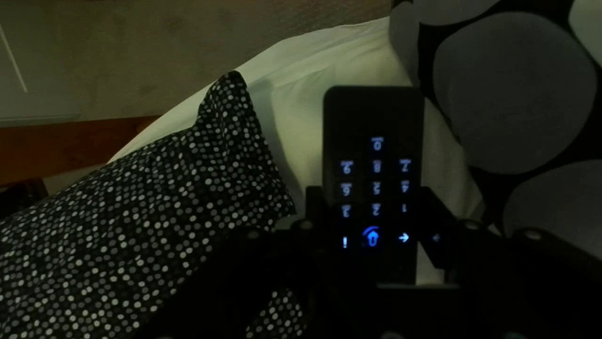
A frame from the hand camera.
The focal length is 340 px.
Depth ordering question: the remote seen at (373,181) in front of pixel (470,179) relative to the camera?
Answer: yes
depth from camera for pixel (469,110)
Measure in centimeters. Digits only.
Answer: 23.4
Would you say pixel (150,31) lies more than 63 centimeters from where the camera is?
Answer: yes
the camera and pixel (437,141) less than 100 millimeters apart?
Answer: no
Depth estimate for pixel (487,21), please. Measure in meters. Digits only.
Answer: 0.226
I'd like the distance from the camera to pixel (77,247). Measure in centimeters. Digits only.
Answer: 26.2
